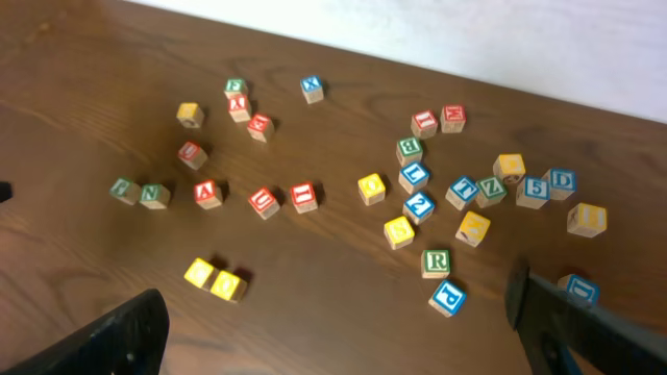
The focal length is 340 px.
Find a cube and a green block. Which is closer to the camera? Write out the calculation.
Cube: pixel (587, 217), depth ≈ 42.0 cm
Green block: pixel (409, 145), depth ≈ 49.5 cm
Compare the depths: 42.0 < 49.5
Closer to the camera: cube
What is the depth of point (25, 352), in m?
0.455
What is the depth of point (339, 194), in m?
0.507
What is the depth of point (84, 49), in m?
0.734
